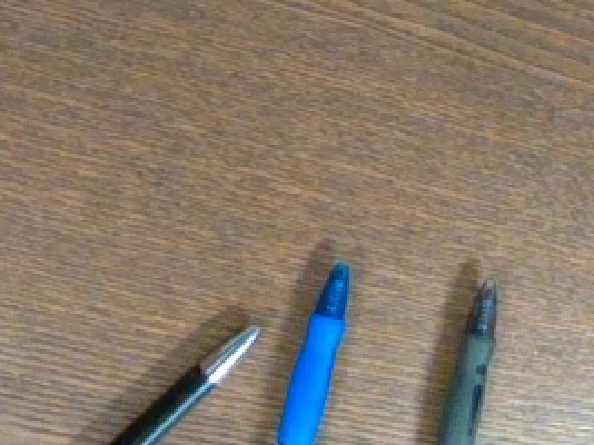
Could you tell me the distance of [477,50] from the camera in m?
0.231

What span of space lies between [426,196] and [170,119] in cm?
8.4

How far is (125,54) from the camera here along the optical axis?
222mm

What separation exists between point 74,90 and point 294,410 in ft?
0.384

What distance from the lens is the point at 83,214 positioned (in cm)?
22.1

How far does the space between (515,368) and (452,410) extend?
2.6 cm

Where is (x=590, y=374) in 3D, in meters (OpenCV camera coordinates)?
(0.097, 0.050, 0.235)

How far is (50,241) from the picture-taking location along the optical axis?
22.0 centimetres

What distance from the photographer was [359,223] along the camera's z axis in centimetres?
22.8

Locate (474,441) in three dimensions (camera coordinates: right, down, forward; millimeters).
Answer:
(57, 70, 232)

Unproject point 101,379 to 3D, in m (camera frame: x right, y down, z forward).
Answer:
(-0.059, 0.047, 0.222)

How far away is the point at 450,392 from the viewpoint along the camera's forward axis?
8.92 inches

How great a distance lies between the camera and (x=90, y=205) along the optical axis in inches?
8.70

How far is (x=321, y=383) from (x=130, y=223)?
0.075 meters

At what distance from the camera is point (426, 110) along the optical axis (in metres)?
0.230

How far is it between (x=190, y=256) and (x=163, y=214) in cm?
1.5

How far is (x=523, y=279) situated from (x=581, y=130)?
5.3 centimetres

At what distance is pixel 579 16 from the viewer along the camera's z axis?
0.234 meters
